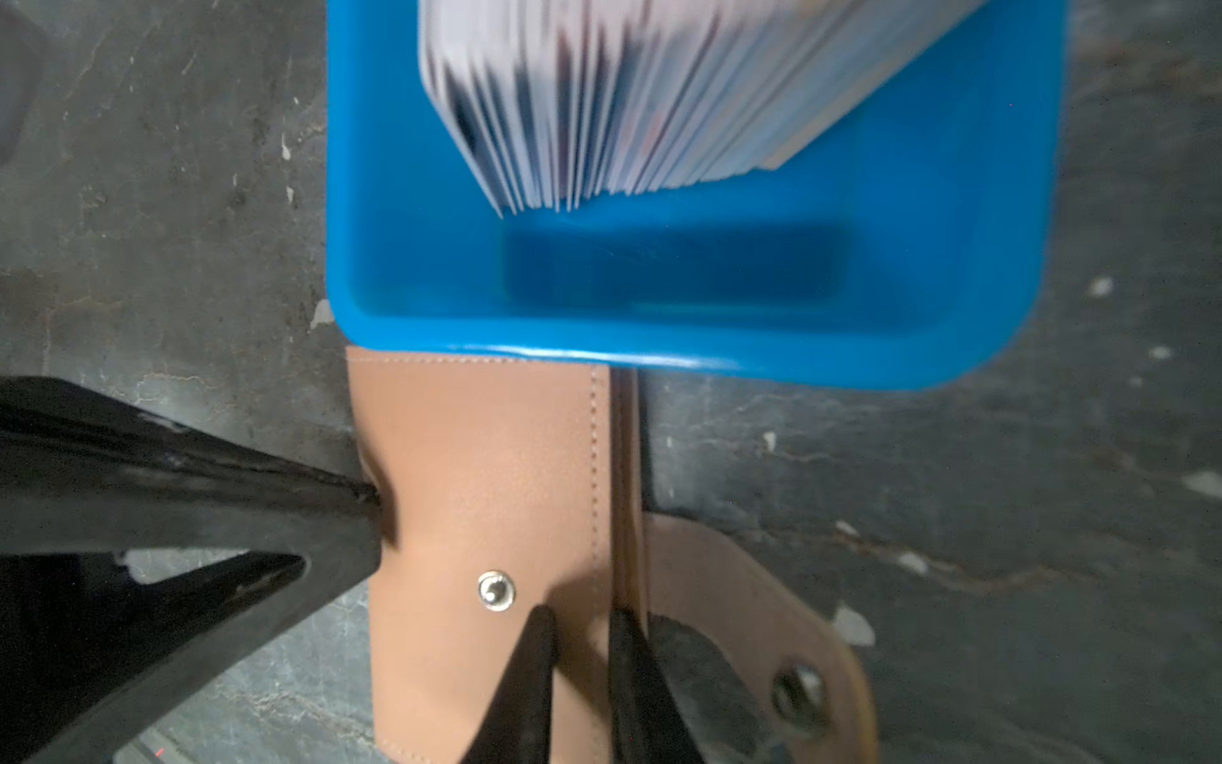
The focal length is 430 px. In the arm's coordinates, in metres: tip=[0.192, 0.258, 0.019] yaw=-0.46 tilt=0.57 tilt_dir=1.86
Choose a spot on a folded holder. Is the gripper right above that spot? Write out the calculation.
Folded holder: pixel (477, 463)
Spot straight below the gripper: (591, 627)
Gap right in the image ≈ -0.027 m
Gap up in the image ≈ 0.032 m
Image right, in the arm's axes = (cos(yaw), sin(yaw)) = (cos(-0.46), sin(-0.46)) = (0.896, -0.444)
Image up, in the arm's axes = (-sin(yaw), cos(yaw)) = (0.444, 0.896)
Move = gap right × image right + gap up × image up = -0.027 × (0.896, -0.444) + 0.032 × (0.444, 0.896) = (-0.010, 0.041) m
Target = tip + move = (0.192, 0.258) + (-0.010, 0.041) = (0.182, 0.299) m
Length of the move = √((-0.010)² + 0.041²) = 0.042 m
Lined up (within 0.02 m)? 0.042 ≥ 0.02, so no
